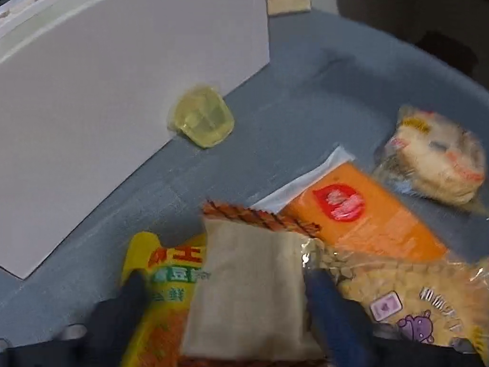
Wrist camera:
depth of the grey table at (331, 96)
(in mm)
227 mm
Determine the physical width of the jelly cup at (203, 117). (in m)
0.045 m
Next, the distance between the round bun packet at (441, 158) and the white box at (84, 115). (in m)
0.221 m
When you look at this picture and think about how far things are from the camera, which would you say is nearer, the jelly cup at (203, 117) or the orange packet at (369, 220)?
the orange packet
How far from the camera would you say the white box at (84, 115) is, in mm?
147 mm
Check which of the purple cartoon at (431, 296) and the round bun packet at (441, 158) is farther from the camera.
the round bun packet
